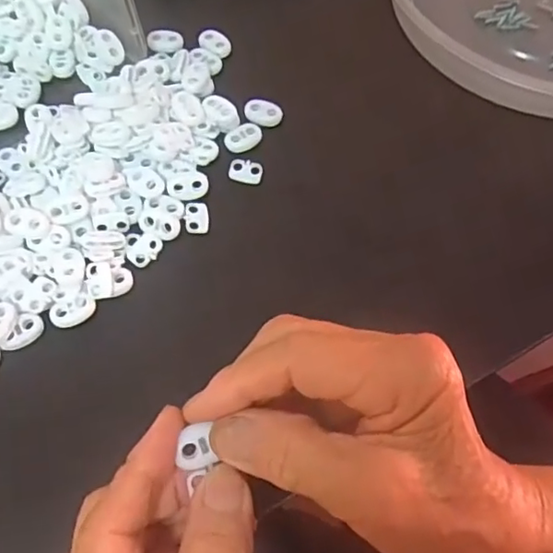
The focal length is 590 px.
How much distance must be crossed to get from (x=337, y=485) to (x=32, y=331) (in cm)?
17.8

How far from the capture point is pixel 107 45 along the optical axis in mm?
353

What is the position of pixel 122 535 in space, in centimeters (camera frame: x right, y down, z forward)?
(-4.8, 8.0, 18.2)

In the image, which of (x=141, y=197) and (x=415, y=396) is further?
(x=141, y=197)

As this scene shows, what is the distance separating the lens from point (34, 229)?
300 millimetres

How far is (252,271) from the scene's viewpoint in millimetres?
320

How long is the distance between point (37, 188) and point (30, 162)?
2.0 centimetres

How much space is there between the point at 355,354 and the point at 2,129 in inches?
10.29

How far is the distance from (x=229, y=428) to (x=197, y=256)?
135 millimetres

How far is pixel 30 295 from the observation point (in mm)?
290

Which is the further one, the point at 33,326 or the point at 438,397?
the point at 33,326

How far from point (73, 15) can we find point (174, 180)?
13.1cm

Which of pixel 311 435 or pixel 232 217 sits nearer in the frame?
pixel 311 435

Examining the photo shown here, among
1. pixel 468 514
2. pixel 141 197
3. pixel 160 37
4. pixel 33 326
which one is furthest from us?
pixel 160 37

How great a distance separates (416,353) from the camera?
18.3cm

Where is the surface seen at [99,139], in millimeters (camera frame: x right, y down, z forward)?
(-97, -75, 324)

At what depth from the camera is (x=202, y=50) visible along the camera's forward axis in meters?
0.369

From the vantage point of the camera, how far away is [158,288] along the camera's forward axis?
0.310m

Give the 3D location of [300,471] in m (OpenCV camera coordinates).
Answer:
(0.007, 0.062, 0.187)

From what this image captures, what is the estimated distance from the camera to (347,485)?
0.182 meters

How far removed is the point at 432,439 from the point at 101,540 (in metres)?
0.105

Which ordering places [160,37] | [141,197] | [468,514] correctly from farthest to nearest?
[160,37]
[141,197]
[468,514]

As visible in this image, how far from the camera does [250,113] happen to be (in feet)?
1.148
